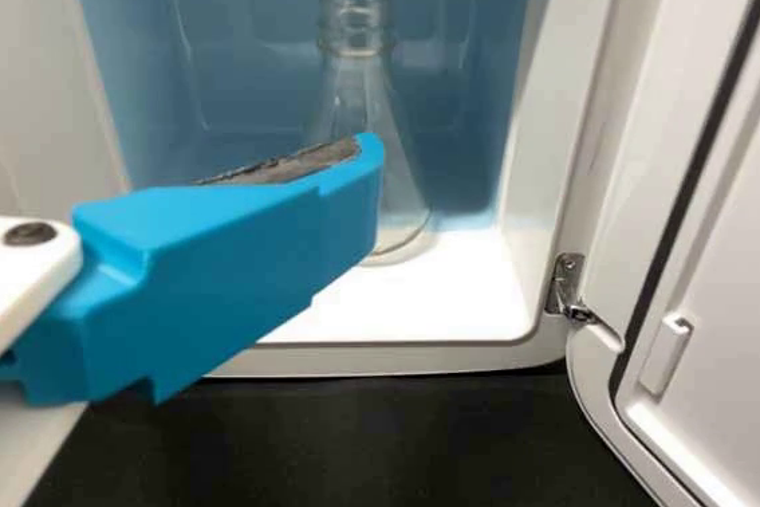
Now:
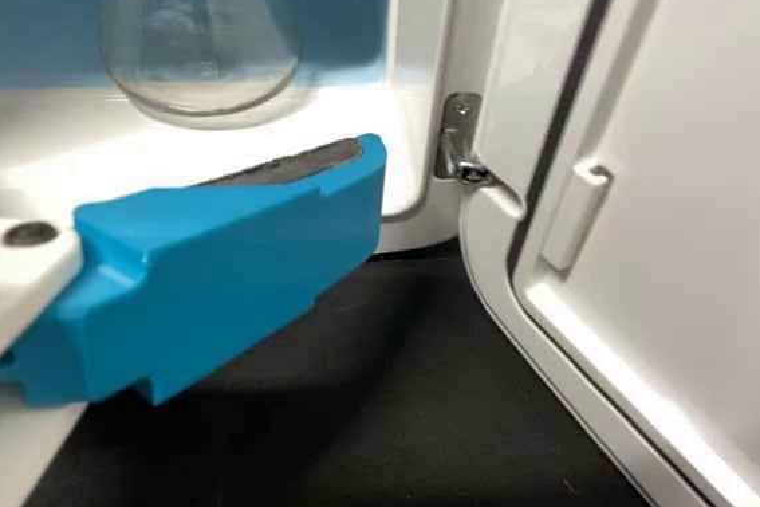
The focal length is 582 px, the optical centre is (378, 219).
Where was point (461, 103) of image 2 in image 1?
[569, 260]
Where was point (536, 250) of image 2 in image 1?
[635, 377]
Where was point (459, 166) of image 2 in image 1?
[569, 308]
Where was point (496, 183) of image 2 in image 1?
[599, 322]
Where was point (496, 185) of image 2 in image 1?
[599, 324]
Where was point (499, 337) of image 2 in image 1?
[603, 449]
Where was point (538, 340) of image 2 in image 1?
[638, 453]
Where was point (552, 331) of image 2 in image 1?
[651, 446]
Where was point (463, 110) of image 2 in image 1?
[570, 265]
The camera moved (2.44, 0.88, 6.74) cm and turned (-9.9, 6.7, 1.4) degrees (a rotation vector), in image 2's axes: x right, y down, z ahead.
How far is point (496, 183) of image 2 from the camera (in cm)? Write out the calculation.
Same point in image 1: (599, 322)
Lens distortion: small
With the camera's turn undone = (599, 322) rotated by (9.9, -6.7, -1.4) degrees = (523, 214)
Disparity in y = 214 - 183 = 31 px
Pixels from centre = 214 - 219 = -5 px
Depth = (focal length · move down - pixels from centre · move ahead) / disparity = (582 · 0.88 - (-5) · 6.74) / 31 = (512.16 - (-33.7)) / 31 = 545.86 / 31 = 17.6 cm
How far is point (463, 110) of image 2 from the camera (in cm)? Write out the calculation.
Same point in image 1: (570, 265)
Lens distortion: small
With the camera's turn undone = (570, 265) rotated by (9.9, -6.7, -1.4) degrees = (497, 160)
Disparity in y = 160 - 110 = 50 px
Pixels from centre = 160 - 219 = -59 px
Depth = (focal length · move down - pixels from centre · move ahead) / disparity = (582 · 0.88 - (-59) · 6.74) / 50 = (512.16 - (-397.66)) / 50 = 909.82 / 50 = 18.2 cm
